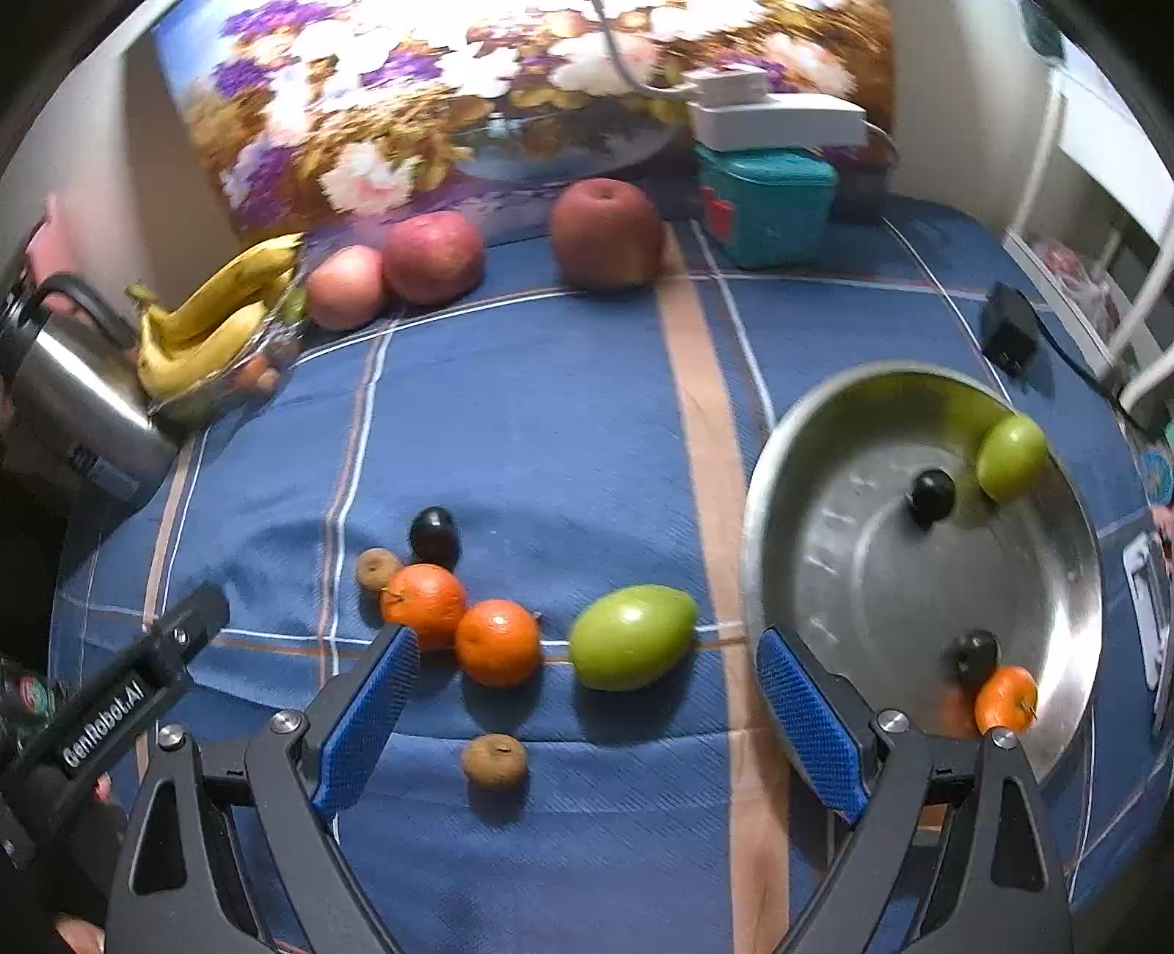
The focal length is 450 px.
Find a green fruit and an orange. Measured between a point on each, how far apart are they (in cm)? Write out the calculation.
Green fruit: pixel (633, 634), depth ≈ 16.1 cm
Orange: pixel (499, 650), depth ≈ 17.0 cm
Offset in the image plane ≈ 5.3 cm
Depth offset = 17.0 - 16.1 = 0.9 cm
Distance = √(offset in the image plane² + depth offset²) = √(5.3² + 0.9²) = 5.4 cm
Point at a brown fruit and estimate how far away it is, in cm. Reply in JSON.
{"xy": [491, 759], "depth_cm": 15.8}
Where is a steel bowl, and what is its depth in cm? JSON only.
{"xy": [882, 594], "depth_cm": 17.9}
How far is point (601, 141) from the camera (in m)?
0.260
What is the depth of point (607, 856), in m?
0.150
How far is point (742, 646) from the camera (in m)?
0.181
